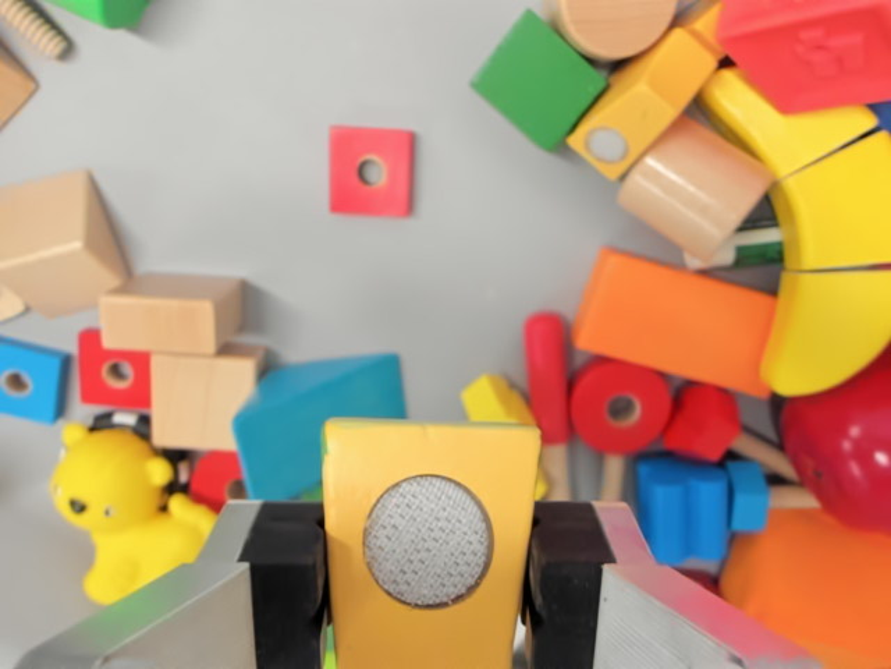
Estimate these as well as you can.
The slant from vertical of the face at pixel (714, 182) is 68°.
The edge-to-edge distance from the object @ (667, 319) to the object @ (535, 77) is 5.1 cm.
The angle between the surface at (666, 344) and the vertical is 88°.
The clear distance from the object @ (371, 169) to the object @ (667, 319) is 8.3 cm.
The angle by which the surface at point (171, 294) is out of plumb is 4°.
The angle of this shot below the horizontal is 74°.
